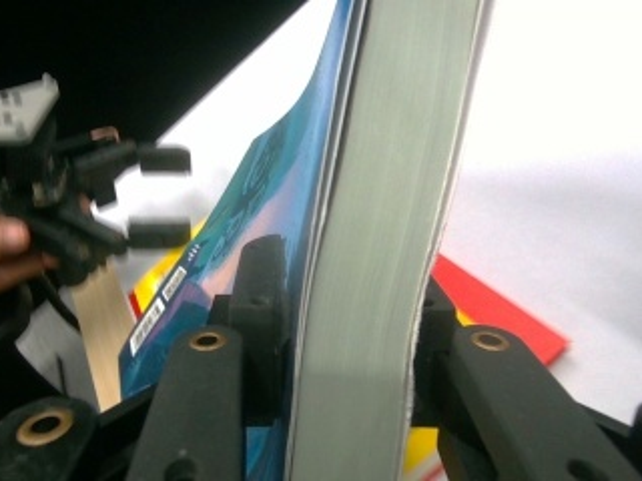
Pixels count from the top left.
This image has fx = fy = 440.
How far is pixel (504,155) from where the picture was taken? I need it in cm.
26.6 cm
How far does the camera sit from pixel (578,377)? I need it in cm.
18.9 cm
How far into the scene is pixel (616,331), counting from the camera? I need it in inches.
7.6 in
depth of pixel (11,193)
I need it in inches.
10.4 in
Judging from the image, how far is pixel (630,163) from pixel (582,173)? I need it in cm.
2.0 cm
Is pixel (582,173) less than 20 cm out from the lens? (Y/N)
N
